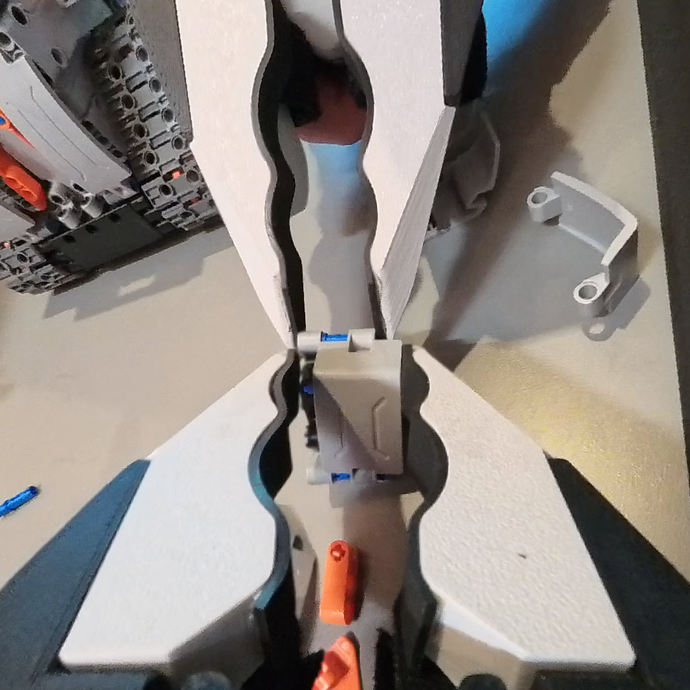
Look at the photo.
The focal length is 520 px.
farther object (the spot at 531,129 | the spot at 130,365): The spot at 130,365.
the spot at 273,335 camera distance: 21.9 cm.
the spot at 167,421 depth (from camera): 22.3 cm.
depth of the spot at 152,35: 15.0 cm.
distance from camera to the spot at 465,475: 8.7 cm.
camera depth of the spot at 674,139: 16.1 cm.
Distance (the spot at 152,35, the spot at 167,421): 13.8 cm.
